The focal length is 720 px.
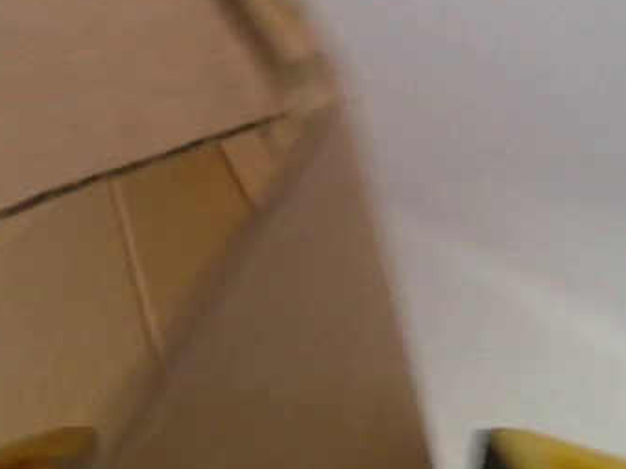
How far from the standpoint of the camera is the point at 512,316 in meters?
0.241

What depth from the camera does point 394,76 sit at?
272mm

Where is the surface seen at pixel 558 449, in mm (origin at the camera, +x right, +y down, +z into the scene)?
(28, 25, 86)

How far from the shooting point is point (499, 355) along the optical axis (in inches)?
9.44

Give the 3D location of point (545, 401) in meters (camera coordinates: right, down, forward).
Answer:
(0.073, 0.052, 0.232)

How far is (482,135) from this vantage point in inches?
10.07

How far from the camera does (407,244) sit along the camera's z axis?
0.258 meters

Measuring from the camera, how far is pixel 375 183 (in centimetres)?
26.7

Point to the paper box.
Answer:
(117, 237)

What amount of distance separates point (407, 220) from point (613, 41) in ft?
0.306

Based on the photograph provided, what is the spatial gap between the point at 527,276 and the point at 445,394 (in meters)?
0.047

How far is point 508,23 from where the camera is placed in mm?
260

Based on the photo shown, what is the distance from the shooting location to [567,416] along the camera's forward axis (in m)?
0.229
